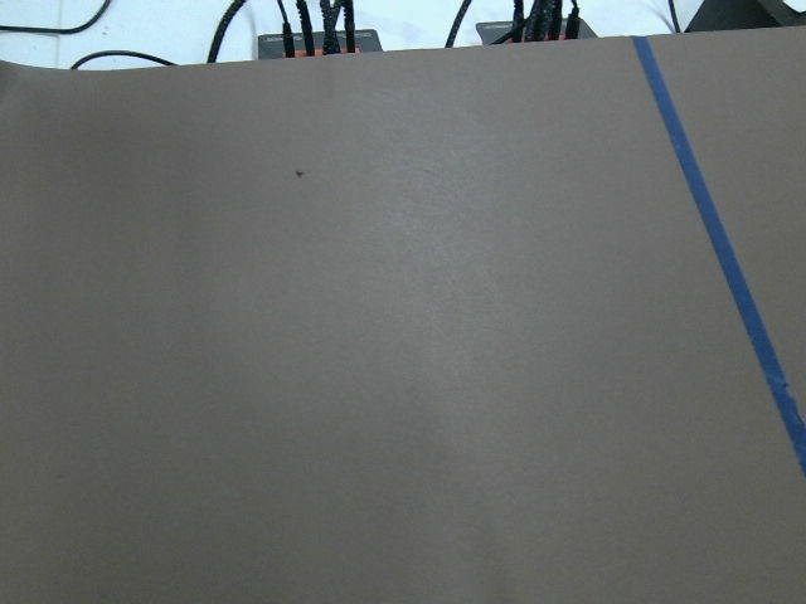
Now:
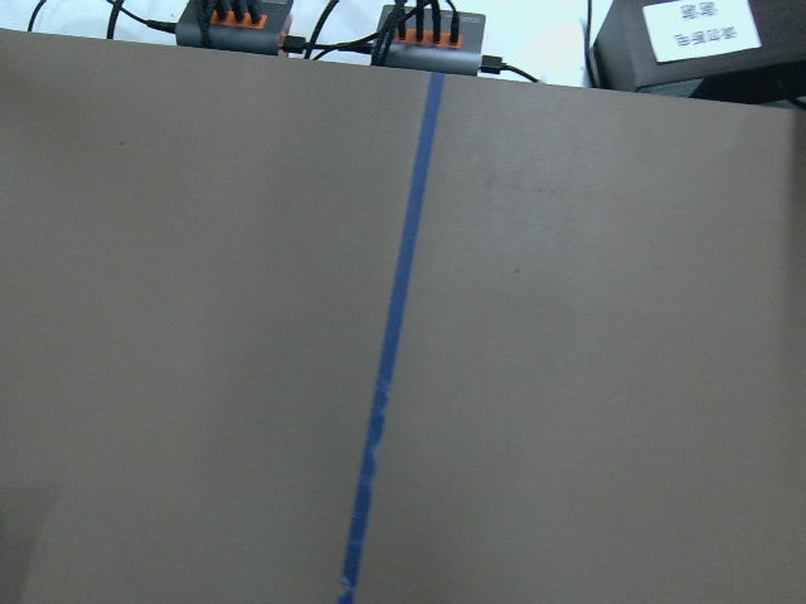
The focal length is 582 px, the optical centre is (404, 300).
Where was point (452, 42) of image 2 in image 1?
[576, 39]
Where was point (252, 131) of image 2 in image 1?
[463, 131]
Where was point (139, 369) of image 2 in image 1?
[445, 465]
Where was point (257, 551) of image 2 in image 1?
out of view
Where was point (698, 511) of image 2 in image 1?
out of view
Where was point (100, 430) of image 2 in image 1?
[424, 582]
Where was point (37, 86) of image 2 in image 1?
[151, 132]
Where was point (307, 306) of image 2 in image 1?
[631, 313]
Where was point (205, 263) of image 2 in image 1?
[476, 295]
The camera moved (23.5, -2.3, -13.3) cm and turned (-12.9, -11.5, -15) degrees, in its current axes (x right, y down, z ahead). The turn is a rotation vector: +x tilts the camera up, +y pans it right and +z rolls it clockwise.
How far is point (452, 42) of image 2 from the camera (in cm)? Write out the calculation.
Same point in image 1: (576, 39)
Lens distortion: small
With the camera's turn undone = (576, 39) rotated by (12.9, 11.5, 15) degrees = (849, -90)
Parallax in x = 849 - 452 = 397 px
Pixels from centre = 849 - 404 = 445 px
Depth = (focal length · move right - pixels from centre · move ahead) / parallax = (582 · 23.5 - 445 · (-13.3)) / 397 = (13677 - (-5918.5)) / 397 = 19595.5 / 397 = 49.4 cm
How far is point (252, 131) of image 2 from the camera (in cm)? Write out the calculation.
Same point in image 1: (463, 131)
Lens distortion: small
With the camera's turn undone = (463, 131) rotated by (12.9, 11.5, 15) degrees = (664, 6)
Parallax in x = 664 - 252 = 412 px
Pixels from centre = 664 - 404 = 260 px
Depth = (focal length · move right - pixels from centre · move ahead) / parallax = (582 · 23.5 - 260 · (-13.3)) / 412 = (13677 - (-3458)) / 412 = 17135 / 412 = 41.6 cm
